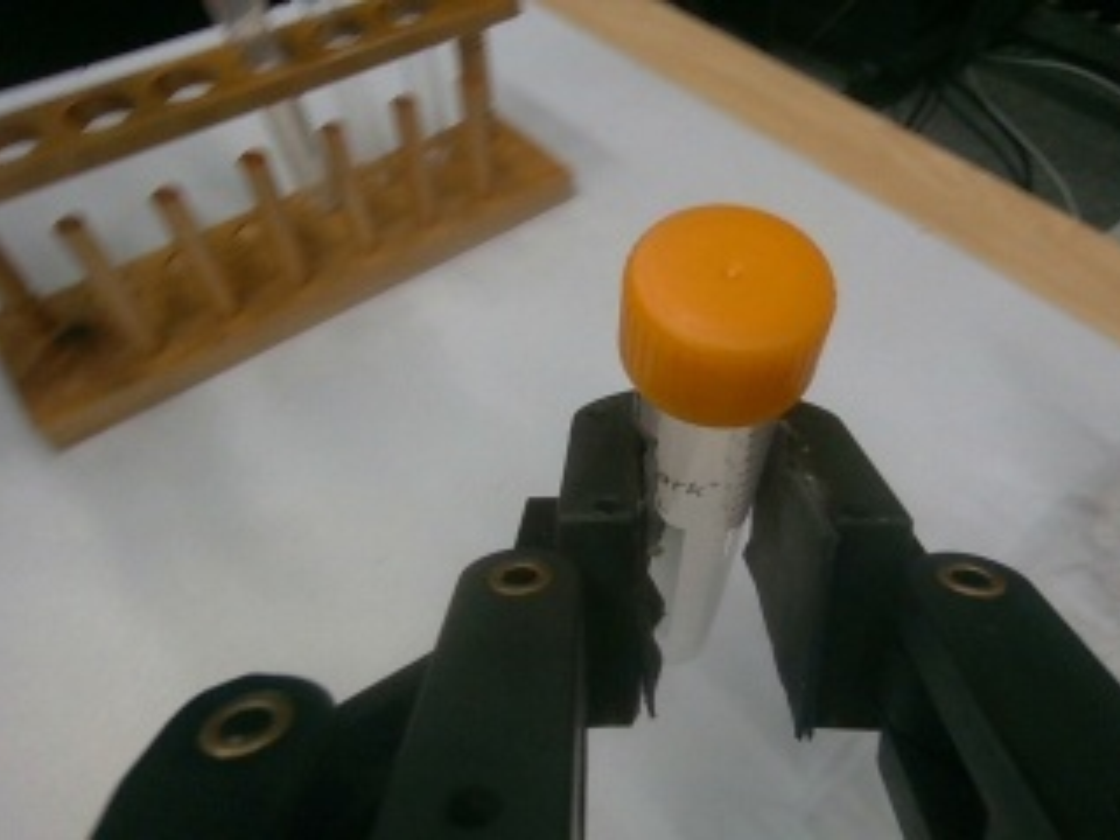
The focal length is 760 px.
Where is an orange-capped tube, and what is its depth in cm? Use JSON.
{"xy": [726, 285], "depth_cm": 6.0}
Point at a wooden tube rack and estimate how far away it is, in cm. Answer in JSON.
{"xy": [110, 341], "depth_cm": 28.8}
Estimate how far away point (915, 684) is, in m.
0.070
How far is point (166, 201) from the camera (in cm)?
25.0
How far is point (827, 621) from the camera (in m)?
0.075
